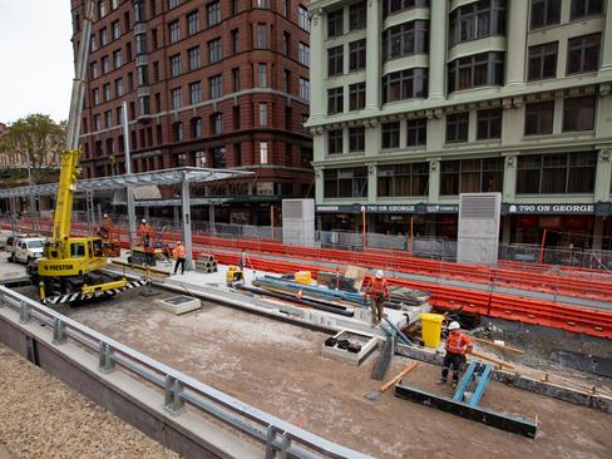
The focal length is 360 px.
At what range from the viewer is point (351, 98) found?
29.0m

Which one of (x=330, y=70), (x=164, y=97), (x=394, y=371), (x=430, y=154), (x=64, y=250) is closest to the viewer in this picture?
(x=394, y=371)

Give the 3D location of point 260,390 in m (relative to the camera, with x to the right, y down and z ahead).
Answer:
(-1.02, 3.57, 7.96)

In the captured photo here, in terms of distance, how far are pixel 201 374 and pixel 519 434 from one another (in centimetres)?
670

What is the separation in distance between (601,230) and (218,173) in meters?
22.1

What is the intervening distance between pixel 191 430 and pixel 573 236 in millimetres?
24786

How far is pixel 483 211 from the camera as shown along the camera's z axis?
746 inches

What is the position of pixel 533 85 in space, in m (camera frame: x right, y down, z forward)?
(13.51, -8.53, 21.76)

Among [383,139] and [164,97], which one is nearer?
[383,139]

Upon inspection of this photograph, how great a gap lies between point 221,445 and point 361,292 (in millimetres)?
9686

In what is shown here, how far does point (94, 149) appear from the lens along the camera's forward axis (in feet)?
174

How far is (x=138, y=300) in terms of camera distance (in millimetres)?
14918

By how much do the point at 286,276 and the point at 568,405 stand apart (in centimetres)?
1169

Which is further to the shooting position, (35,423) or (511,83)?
(511,83)

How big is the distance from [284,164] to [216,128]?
8.79 meters

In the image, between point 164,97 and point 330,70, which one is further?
point 164,97

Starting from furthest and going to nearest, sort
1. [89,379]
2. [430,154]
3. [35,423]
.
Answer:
[430,154] > [89,379] > [35,423]

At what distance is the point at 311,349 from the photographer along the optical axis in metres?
10.2

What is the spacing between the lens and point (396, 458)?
19.7 ft

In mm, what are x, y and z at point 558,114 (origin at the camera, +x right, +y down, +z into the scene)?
(14790, -6725, 21491)

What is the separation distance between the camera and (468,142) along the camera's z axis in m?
24.2

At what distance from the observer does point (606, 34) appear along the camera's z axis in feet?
65.4

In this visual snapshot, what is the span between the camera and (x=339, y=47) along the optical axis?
29351mm
